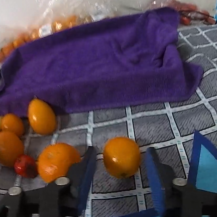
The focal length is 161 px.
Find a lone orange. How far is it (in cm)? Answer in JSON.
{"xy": [122, 157], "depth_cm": 11.2}
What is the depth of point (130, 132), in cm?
15.3
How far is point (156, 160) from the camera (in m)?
0.097
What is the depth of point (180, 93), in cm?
16.1
